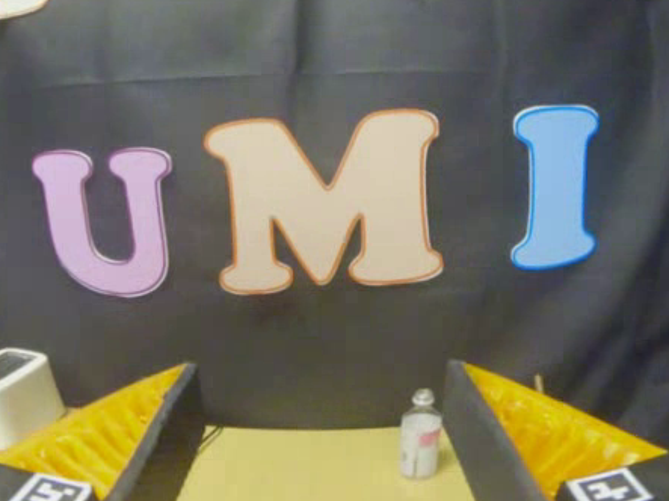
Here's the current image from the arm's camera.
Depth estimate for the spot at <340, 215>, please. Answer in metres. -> Approximately 0.793 metres.
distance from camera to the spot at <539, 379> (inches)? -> Somewhere near 34.4 inches.
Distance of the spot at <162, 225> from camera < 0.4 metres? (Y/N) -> N.
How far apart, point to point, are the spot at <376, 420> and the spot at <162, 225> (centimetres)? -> I'd say 57.7 centimetres.
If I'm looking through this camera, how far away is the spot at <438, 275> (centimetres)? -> Close to 82.4 centimetres.
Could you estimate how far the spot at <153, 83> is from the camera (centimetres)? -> The spot at <153, 83> sits about 75.7 centimetres away.
